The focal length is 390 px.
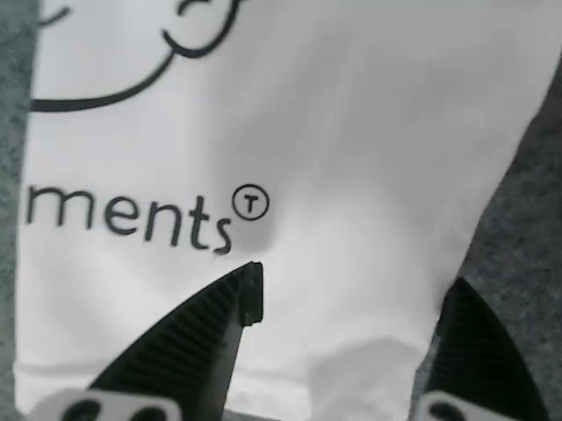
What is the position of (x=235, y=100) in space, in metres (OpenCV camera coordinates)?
(-0.020, -0.040, 0.144)

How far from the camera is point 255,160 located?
15.0 centimetres

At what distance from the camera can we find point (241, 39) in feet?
0.441

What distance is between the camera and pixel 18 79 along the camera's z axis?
148 mm

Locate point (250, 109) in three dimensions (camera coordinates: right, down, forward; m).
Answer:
(-0.014, -0.037, 0.145)

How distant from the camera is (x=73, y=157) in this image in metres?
0.158

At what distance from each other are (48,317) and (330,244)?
130mm

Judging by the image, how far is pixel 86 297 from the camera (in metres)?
0.172

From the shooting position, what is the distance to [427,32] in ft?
0.416

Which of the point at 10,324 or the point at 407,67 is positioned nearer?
the point at 407,67

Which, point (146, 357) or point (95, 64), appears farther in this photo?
point (95, 64)

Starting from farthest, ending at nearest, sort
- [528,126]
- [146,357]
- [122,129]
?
[122,129] → [528,126] → [146,357]

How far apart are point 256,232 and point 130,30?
8.5 centimetres

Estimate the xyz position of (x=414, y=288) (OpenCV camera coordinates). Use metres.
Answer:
(0.049, 0.030, 0.155)

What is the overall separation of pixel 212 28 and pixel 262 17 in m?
0.017

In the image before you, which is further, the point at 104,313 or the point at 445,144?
the point at 104,313

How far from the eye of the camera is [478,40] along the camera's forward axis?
0.126 m

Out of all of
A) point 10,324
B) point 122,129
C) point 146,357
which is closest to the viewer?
point 146,357

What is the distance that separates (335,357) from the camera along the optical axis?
0.167 meters

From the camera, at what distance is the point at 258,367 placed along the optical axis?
174mm

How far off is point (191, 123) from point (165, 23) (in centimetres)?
3.4

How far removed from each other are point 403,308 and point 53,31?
0.166 meters

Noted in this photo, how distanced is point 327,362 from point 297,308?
2.7 centimetres
